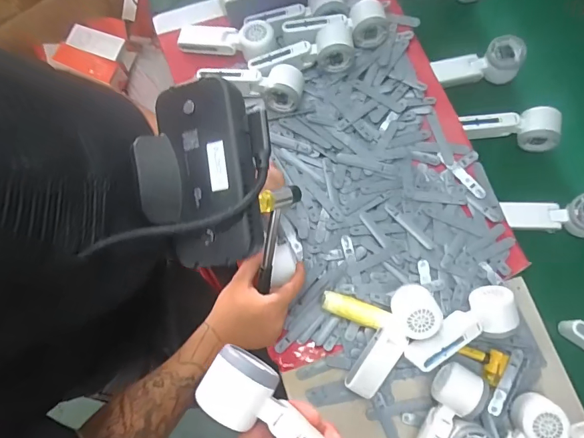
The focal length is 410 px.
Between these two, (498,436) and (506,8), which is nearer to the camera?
(498,436)

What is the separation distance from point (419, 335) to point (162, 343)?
42.3 cm

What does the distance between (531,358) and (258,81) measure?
56.9 cm

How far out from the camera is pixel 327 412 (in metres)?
0.578

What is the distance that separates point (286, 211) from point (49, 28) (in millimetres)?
975

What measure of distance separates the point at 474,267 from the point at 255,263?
0.321 metres

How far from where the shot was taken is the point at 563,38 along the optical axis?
28.75 inches

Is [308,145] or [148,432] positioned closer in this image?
[148,432]

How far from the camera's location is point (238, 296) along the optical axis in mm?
536

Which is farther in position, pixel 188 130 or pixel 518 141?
pixel 518 141

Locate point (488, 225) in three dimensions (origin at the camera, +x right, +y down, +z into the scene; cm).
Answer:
(29.5, 1.0, 61.8)

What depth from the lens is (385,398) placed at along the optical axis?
0.582m

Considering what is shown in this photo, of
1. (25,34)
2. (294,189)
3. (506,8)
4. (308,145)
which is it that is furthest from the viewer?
(25,34)

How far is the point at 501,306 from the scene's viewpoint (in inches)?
21.92

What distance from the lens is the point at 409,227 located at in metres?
0.623

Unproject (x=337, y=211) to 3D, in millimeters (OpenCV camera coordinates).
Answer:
(70, -11, 629)

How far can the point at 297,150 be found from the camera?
0.653m

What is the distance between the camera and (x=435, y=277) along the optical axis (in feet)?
1.969

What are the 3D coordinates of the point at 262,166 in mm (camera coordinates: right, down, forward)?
(-16, -29, 225)

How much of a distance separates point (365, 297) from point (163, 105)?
17.64 inches

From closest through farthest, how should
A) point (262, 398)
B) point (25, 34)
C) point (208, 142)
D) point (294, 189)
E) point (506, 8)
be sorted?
point (208, 142) < point (262, 398) < point (294, 189) < point (506, 8) < point (25, 34)

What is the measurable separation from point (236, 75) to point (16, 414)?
0.511m

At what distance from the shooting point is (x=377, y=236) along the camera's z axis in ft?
2.018
